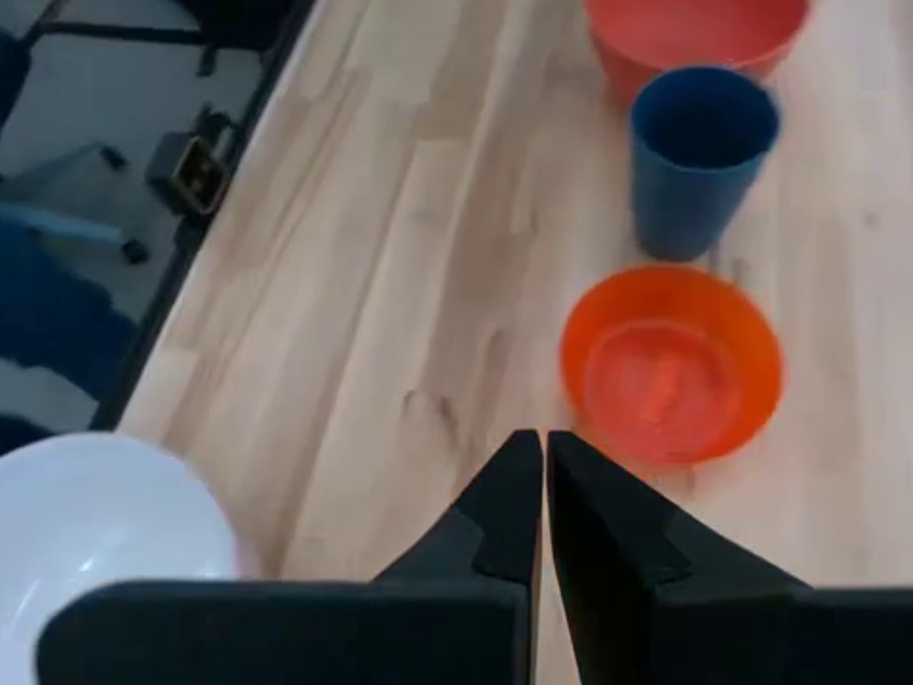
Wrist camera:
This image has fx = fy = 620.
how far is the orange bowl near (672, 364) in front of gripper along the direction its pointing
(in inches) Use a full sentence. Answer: The along-axis distance from the fingertips to the orange bowl near (672, 364) works out to 10.0 inches.
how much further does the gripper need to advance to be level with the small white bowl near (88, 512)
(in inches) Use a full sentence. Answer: In the pointing direction, the distance still to close between the jaws and the small white bowl near (88, 512) is 6.8 inches.
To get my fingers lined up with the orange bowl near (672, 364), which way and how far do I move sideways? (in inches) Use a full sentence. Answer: In the left-right direction, the orange bowl near (672, 364) is displaced from the claw by 4.1 inches right.
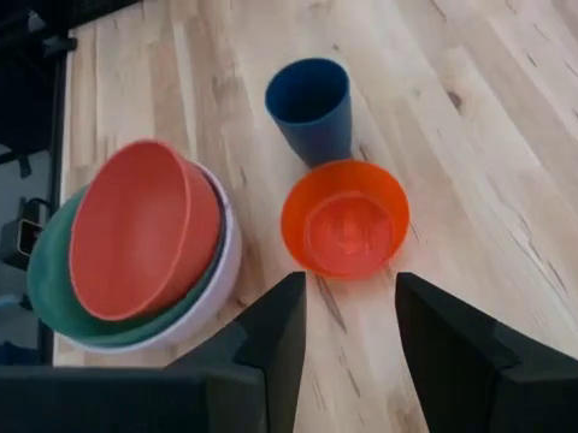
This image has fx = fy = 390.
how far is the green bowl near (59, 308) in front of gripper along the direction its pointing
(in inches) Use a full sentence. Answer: The along-axis distance from the fingertips to the green bowl near (59, 308) works out to 7.0 inches.
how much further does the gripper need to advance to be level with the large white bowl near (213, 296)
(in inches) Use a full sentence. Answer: In the pointing direction, the distance still to close between the jaws and the large white bowl near (213, 296) is 7.0 inches.
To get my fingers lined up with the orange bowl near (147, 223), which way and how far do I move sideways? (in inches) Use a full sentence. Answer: In the left-right direction, the orange bowl near (147, 223) is displaced from the claw by 6.7 inches left.
